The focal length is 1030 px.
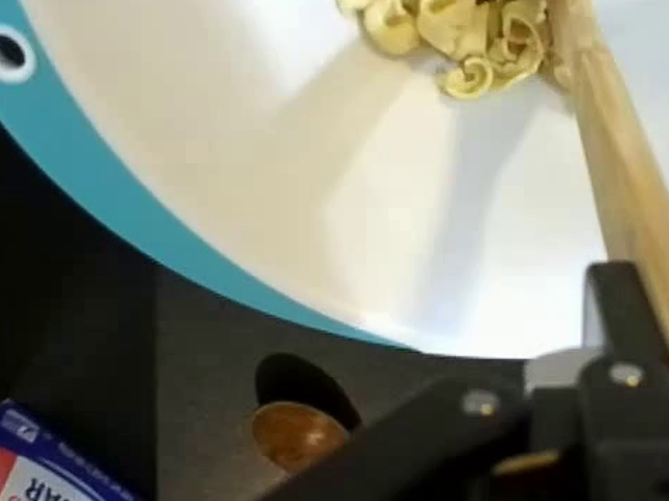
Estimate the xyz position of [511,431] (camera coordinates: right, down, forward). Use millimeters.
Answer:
(20, 20, 112)

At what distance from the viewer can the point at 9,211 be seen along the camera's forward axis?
469mm

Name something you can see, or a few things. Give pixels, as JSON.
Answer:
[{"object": "white bowl", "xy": [211, 103]}, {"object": "pale wooden spoon", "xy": [628, 158]}]

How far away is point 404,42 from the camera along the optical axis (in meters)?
0.347

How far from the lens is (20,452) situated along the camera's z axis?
497mm

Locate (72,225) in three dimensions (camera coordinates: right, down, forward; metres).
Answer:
(-0.112, -0.011, 0.471)

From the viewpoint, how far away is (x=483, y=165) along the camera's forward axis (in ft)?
1.084

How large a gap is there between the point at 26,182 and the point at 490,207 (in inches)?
8.95

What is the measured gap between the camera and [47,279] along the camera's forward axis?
48.4cm

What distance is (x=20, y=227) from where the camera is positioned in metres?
0.472

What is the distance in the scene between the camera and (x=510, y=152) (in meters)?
0.333

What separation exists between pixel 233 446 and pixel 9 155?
17.4 cm

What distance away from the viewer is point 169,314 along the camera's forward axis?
48.9 centimetres
